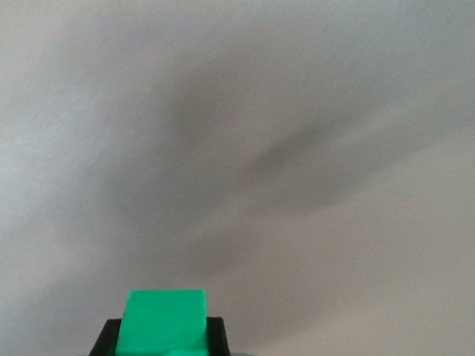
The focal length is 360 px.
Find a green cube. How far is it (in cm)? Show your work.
Position in the image: (161, 350)
Edges: (115, 351), (206, 349)
Size in pixels = √((206 - 115)² + (351 - 349)²) = 91 px
Physical size ≈ 3.4 cm
Distance from the camera = focal length · physical size / size in pixels = 360 · 3.4 / 91 = 13.5 cm
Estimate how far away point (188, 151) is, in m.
0.219
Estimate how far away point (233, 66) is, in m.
0.191
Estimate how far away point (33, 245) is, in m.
0.276
